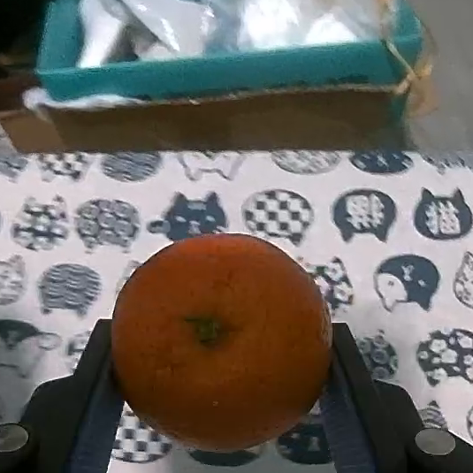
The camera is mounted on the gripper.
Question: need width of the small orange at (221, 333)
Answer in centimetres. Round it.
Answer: approx. 4cm

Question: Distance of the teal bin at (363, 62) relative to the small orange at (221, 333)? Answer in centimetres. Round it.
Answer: approx. 42cm

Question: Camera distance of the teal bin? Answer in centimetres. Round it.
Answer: approx. 46cm

